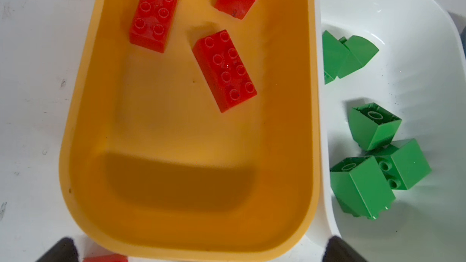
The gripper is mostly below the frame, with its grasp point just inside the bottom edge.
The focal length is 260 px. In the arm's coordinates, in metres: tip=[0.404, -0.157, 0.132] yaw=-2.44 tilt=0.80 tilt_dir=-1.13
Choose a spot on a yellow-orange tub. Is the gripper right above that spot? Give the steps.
Yellow-orange tub: pixel (178, 195)
Going straight down, the gripper lands at: (158, 217)
Offset right in the image ~ 0.016 m
Offset up in the image ~ 0.015 m
Image right, in the arm's axes = (cos(yaw), sin(yaw)) = (cos(-2.44), sin(-2.44)) = (-0.764, -0.645)
Image up, in the arm's axes = (-sin(yaw), cos(yaw)) = (0.645, -0.764)
Move = offset right * image right + offset up * image up = 0.016 * (-0.764, -0.645) + 0.015 * (0.645, -0.764) = (-0.003, -0.022) m
New position = tip + move = (0.404, -0.157) + (-0.003, -0.022) = (0.401, -0.179) m
Length of the move = sqrt((-0.003)**2 + (-0.022)**2) = 0.022 m
Lined up (within 0.02 m)? 0.022 >= 0.02, so no
